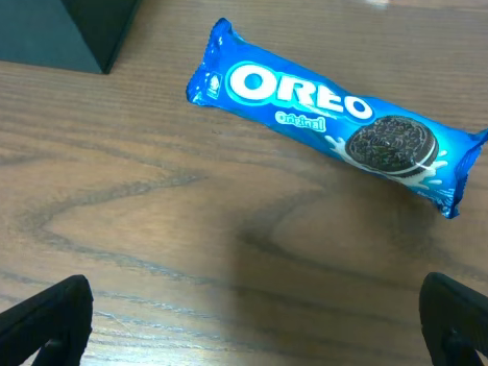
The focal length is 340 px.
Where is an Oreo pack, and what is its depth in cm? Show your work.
Pixel: (338, 115)
Opposite edges: (204, 54), (469, 170)
Size in the image = √((469 - 204)² + (170 - 54)²) = 289 px
Actual size ≈ 17.1 cm
Distance = focal length · actual size / size in the image = 340 · 17.1 / 289 = 20.1 cm
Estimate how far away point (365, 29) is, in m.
0.273
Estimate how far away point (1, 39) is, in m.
0.235
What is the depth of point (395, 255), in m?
0.201
